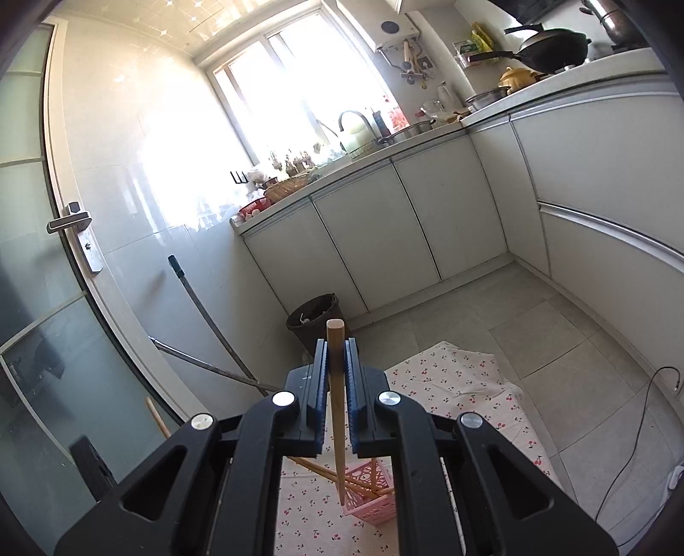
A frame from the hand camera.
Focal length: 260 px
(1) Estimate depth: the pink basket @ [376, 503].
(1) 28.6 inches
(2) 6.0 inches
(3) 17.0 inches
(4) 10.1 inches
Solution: (4) 10.1 inches
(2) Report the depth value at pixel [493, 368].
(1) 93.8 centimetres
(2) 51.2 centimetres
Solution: (2) 51.2 centimetres
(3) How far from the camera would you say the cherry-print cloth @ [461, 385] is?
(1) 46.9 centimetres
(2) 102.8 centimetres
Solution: (1) 46.9 centimetres
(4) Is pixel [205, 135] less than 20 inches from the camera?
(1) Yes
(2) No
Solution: (2) No
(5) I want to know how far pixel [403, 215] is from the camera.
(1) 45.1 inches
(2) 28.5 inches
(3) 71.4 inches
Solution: (1) 45.1 inches
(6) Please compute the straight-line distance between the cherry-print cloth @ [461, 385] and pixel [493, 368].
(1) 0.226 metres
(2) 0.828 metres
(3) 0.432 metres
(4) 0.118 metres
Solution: (4) 0.118 metres
